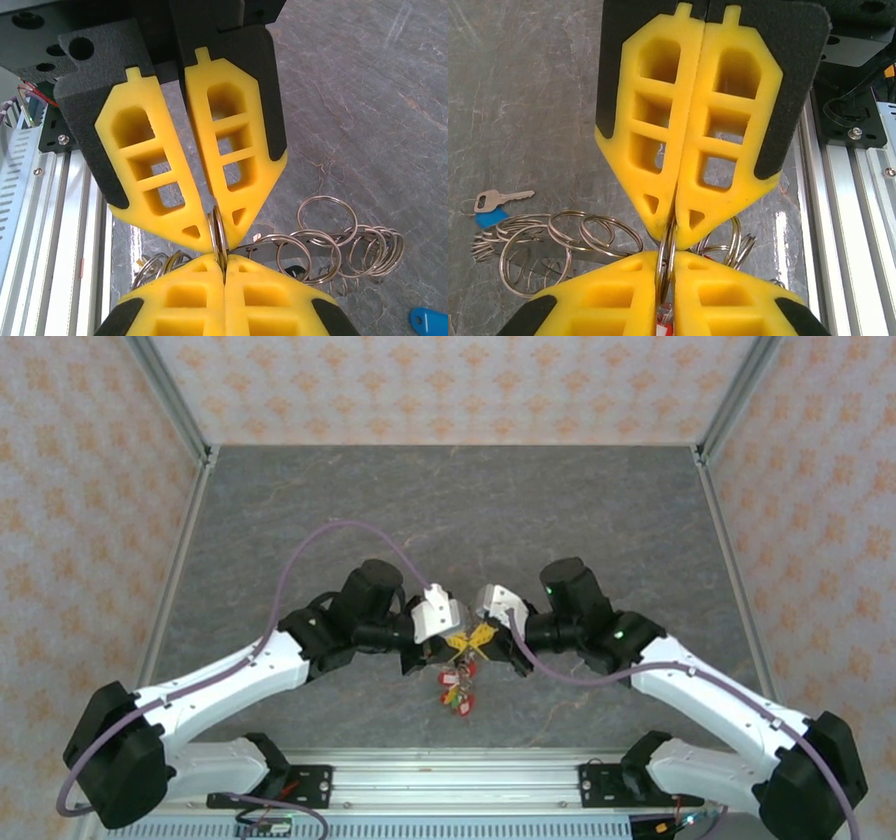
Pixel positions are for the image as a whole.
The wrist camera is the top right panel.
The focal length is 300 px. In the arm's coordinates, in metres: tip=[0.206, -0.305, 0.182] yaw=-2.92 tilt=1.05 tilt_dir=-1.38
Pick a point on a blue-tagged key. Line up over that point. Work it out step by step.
Blue-tagged key: at (500, 197)
Spot straight below the gripper: (659, 319)
Error right in the image ≈ -0.151 m
Error up in the image ≈ 0.102 m
Image right, in the arm's axes = (cos(yaw), sin(yaw)) = (cos(-2.92), sin(-2.92)) = (-0.976, -0.220)
Image up, in the arm's axes = (-sin(yaw), cos(yaw)) = (0.220, -0.976)
Move = error right × image right + error up × image up = -0.151 × (-0.976, -0.220) + 0.102 × (0.220, -0.976) = (0.170, -0.066) m
Goal = tip + move = (0.206, -0.305) + (0.170, -0.066) = (0.376, -0.371) m
Distance to move = √(0.170² + (-0.066)²) = 0.182 m
Lined up before moving (within 0.02 m)? 0.182 ≥ 0.02, so no
